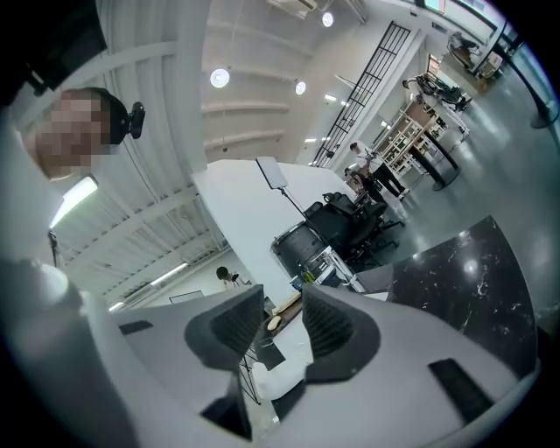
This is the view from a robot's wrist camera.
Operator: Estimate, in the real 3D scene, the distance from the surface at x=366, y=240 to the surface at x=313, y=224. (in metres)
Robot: 0.72 metres
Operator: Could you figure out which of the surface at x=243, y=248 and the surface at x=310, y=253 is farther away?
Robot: the surface at x=310, y=253
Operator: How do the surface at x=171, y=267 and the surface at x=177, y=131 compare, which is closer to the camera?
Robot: the surface at x=177, y=131
